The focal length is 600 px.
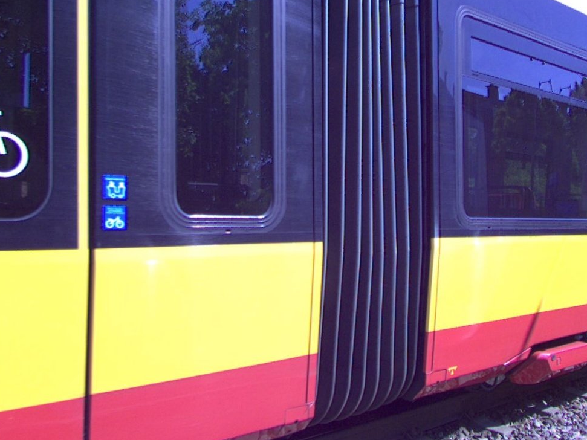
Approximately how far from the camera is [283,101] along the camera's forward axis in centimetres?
282

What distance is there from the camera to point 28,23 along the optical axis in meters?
2.02

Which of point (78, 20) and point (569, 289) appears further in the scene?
point (569, 289)

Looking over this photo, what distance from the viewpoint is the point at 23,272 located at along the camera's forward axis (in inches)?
79.0

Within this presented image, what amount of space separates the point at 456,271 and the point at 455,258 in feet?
0.27

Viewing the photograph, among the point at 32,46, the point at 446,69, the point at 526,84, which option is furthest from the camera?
the point at 526,84

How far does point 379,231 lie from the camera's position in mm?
3001

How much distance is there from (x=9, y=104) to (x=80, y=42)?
0.31 m

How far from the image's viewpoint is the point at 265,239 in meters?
2.70

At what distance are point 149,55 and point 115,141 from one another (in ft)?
1.20

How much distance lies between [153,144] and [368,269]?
1.20 metres

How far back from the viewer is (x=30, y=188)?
6.67 feet

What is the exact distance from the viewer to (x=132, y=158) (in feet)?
7.33

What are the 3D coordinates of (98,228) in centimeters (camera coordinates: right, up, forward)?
(-72, -3, 226)

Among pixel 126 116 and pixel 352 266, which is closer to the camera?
pixel 126 116

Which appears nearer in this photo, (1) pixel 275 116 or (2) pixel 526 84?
(1) pixel 275 116

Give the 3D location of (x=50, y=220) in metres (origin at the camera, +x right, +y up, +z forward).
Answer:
(-0.83, 0.00, 2.10)

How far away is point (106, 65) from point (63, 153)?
429mm

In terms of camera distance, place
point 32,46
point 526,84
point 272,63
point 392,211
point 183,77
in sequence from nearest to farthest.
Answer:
1. point 32,46
2. point 183,77
3. point 272,63
4. point 392,211
5. point 526,84

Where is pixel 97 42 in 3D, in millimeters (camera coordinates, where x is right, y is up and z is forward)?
(-744, 652, 2322)

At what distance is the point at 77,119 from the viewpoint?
211 cm

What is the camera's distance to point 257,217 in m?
2.81

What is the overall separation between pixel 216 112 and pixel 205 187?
367 mm
